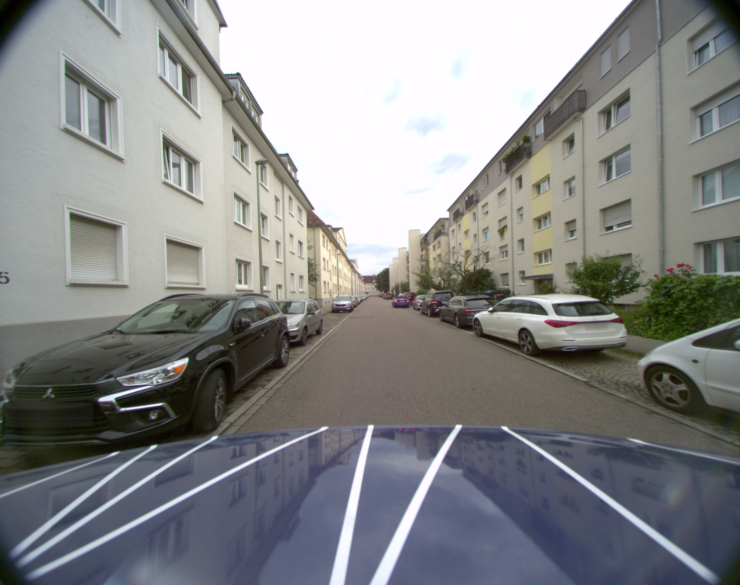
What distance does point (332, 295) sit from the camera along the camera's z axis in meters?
40.8

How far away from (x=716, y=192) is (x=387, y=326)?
45.7ft

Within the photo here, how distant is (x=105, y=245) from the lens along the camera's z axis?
6156 mm

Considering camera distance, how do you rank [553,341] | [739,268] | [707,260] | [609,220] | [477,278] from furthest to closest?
1. [477,278]
2. [609,220]
3. [707,260]
4. [739,268]
5. [553,341]

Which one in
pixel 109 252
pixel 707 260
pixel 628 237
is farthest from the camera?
pixel 628 237

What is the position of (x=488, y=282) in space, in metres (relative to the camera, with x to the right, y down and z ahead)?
(11.76, -1.32, 26.04)

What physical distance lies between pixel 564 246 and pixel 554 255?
1074mm

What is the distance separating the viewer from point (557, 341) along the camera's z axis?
5539mm

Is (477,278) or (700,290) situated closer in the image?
(700,290)

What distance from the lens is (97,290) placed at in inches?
225

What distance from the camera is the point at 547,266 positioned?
1933 cm

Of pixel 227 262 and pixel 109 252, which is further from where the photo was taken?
pixel 227 262

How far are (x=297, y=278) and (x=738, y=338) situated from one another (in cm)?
2170

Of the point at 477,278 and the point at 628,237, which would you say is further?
the point at 477,278

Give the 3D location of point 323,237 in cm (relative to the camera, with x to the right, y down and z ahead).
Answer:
(-624, -758, 3394)

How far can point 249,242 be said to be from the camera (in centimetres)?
1336

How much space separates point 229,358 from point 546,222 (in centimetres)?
2365

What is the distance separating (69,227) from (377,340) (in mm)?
8179

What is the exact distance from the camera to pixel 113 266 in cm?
632

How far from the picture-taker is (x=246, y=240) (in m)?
13.1

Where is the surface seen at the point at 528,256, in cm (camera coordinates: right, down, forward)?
(1309, -320, 2168)

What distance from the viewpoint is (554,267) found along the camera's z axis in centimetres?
1854

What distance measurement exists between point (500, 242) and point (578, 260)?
10.4 m
